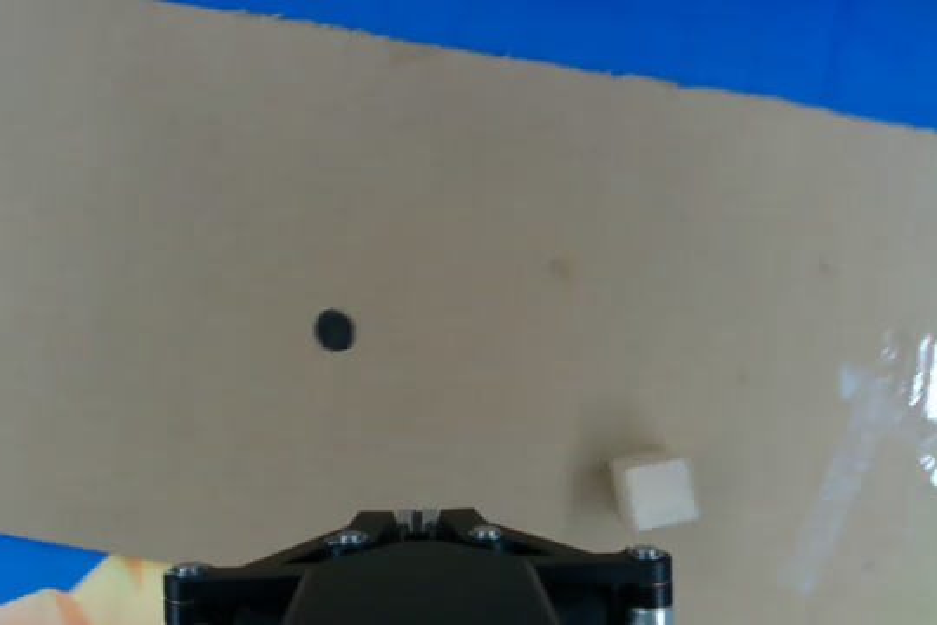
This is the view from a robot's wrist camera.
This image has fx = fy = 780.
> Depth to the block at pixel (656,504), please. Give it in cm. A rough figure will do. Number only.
38
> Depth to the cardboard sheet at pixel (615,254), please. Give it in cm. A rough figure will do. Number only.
41
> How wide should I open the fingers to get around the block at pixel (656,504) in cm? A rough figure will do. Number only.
4
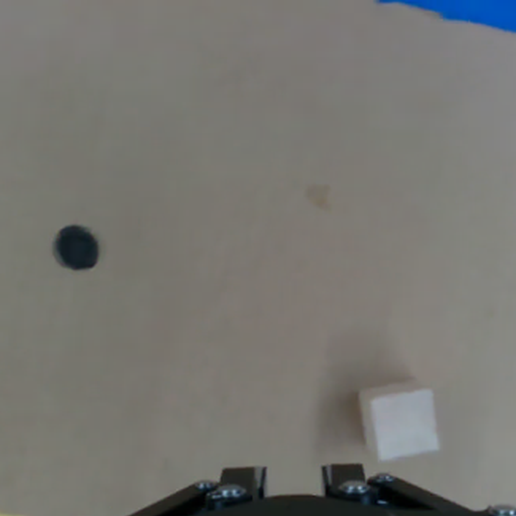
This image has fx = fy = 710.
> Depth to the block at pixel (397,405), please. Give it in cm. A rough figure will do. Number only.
36
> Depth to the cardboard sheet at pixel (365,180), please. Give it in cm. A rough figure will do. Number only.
37
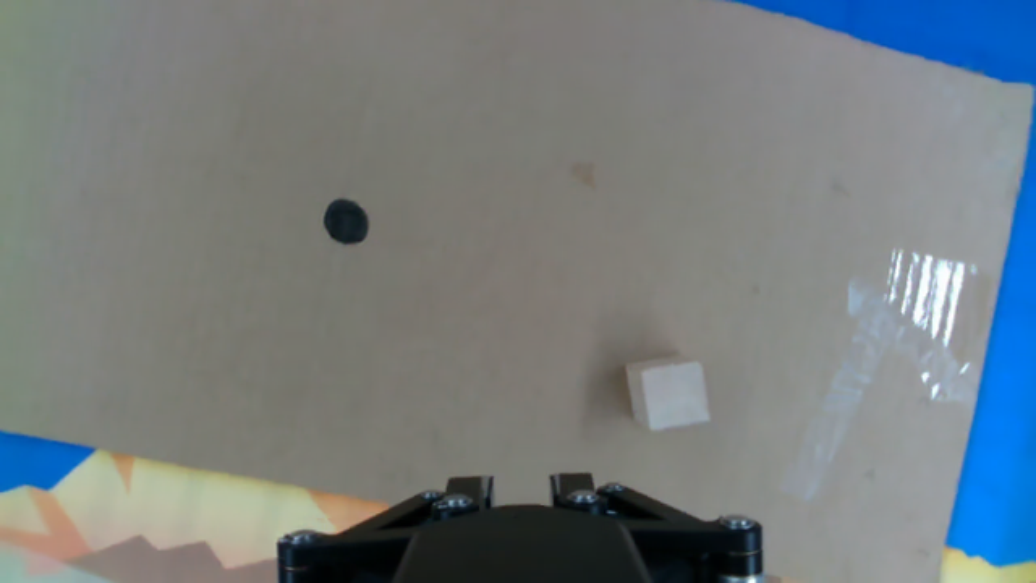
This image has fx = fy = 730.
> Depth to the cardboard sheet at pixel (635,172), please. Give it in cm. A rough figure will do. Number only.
38
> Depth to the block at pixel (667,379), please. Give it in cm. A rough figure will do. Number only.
35
